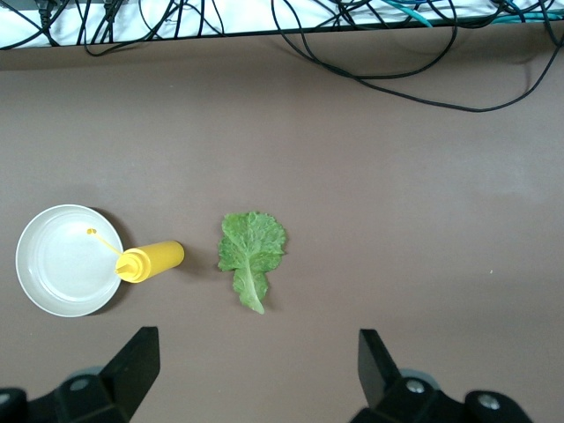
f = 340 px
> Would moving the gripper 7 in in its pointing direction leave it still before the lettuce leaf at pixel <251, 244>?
Yes.
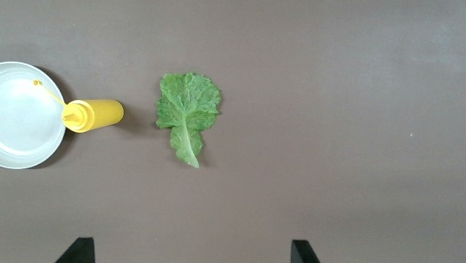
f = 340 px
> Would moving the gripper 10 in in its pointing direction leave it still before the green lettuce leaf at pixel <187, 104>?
Yes.
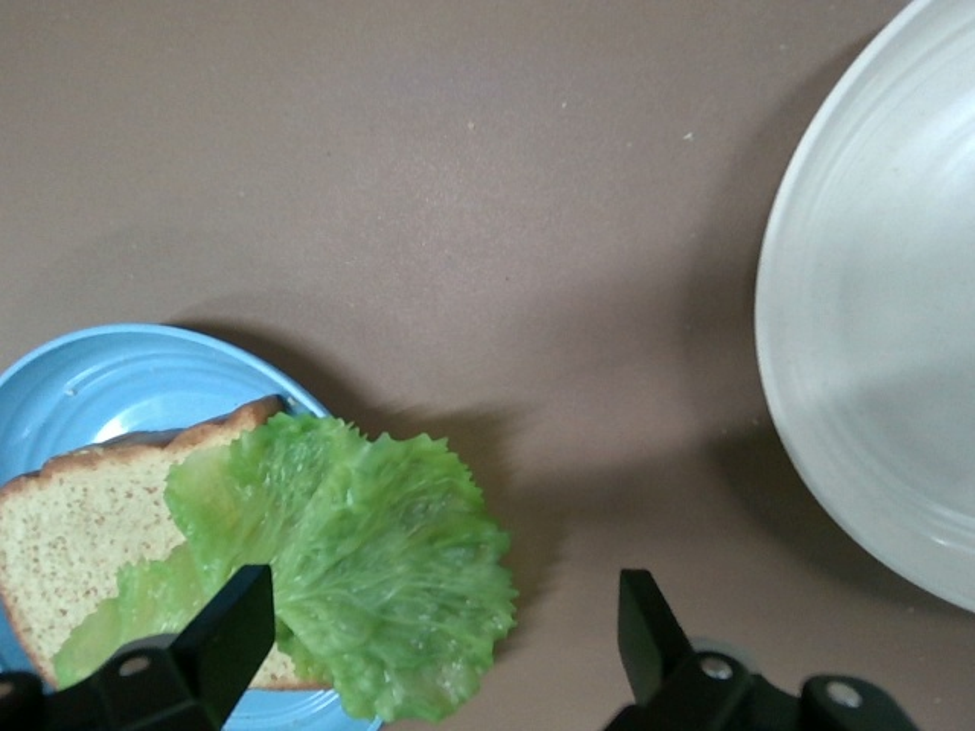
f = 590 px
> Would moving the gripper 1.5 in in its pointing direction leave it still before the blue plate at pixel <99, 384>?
Yes.
